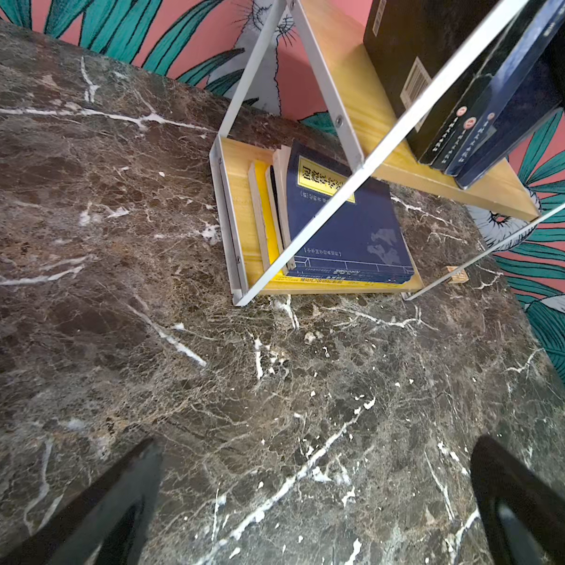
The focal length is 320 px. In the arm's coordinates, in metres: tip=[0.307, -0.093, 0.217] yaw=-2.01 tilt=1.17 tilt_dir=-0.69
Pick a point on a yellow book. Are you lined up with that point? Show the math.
Yellow book: at (270, 230)
Going straight down, the gripper lands at: (168, 499)
Offset right in the image ≈ 0.036 m
Offset up in the image ≈ 0.224 m
Image right, in the arm's axes = (cos(yaw), sin(yaw)) = (cos(-2.01), sin(-2.01)) = (-0.425, -0.905)
Image up, in the arm's axes = (-sin(yaw), cos(yaw)) = (0.905, -0.425)
Move = offset right * image right + offset up * image up = 0.036 * (-0.425, -0.905) + 0.224 * (0.905, -0.425) = (0.187, -0.128) m
New position = tip + move = (0.307, -0.093) + (0.187, -0.128) = (0.494, -0.221) m
Distance to move = sqrt(0.187^2 + (-0.128)^2) = 0.227 m
Lined up (within 0.02 m)? 0.227 >= 0.02, so no
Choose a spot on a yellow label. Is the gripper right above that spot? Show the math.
Yellow label: at (318, 177)
Going straight down, the gripper lands at: (168, 499)
Offset right in the image ≈ 0.070 m
Offset up in the image ≈ 0.281 m
Image right, in the arm's axes = (cos(yaw), sin(yaw)) = (cos(-2.01), sin(-2.01)) = (-0.425, -0.905)
Image up, in the arm's axes = (-sin(yaw), cos(yaw)) = (0.905, -0.425)
Move = offset right * image right + offset up * image up = 0.070 * (-0.425, -0.905) + 0.281 * (0.905, -0.425) = (0.225, -0.183) m
New position = tip + move = (0.307, -0.093) + (0.225, -0.183) = (0.532, -0.276) m
Distance to move = sqrt(0.225^2 + (-0.183)^2) = 0.290 m
Lined up (within 0.02 m)? 0.290 >= 0.02, so no
